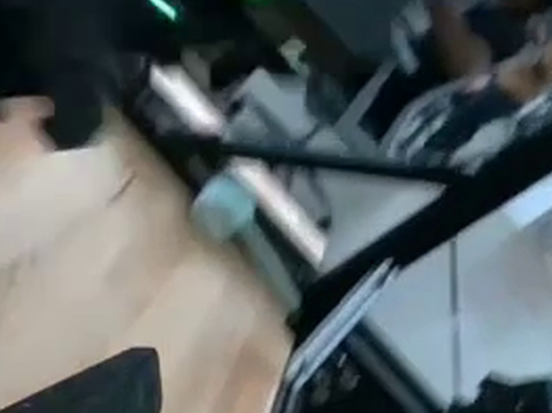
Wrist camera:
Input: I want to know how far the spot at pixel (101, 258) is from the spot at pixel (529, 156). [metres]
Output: 0.38 metres.
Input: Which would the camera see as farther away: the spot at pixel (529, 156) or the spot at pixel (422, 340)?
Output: The spot at pixel (422, 340).
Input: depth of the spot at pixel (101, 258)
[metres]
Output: 0.54 metres.
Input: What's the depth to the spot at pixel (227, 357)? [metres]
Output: 0.58 metres.
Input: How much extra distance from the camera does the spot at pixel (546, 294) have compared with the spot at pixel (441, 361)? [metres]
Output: 2.14 metres.
